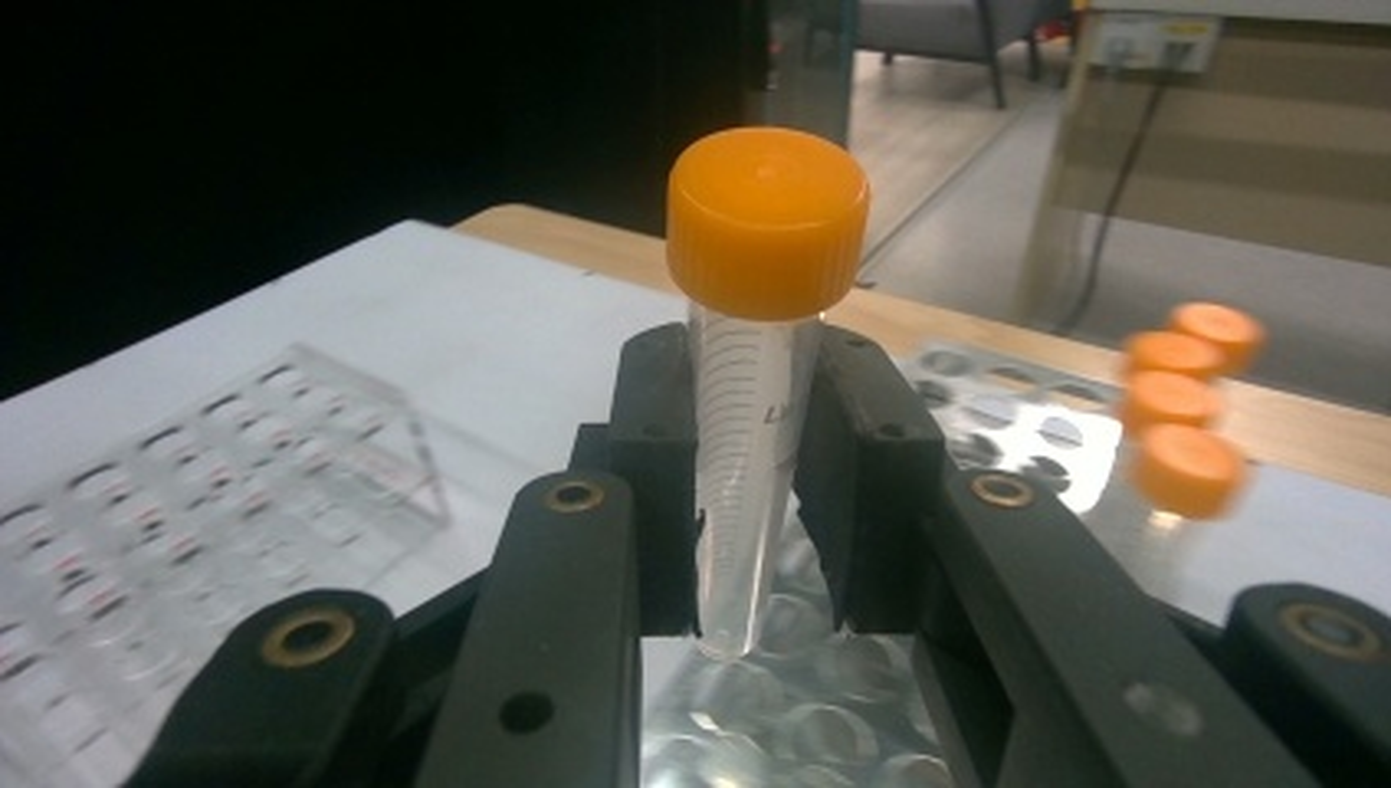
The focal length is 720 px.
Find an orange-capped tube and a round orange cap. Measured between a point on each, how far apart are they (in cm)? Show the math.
Orange-capped tube: at (769, 188), depth ~ 6.5 cm
Round orange cap: at (1172, 398), depth ~ 17.0 cm
Gap in the image plane ~ 11.0 cm
Depth gap = 17.0 - 6.5 = 10.5 cm
Straight-line distance = sqrt(gap in the image plane**2 + depth gap**2) = sqrt(11.0**2 + 10.5**2) = 15.2 cm
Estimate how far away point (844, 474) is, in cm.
8.1
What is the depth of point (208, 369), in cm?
43.2
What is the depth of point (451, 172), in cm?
136.1
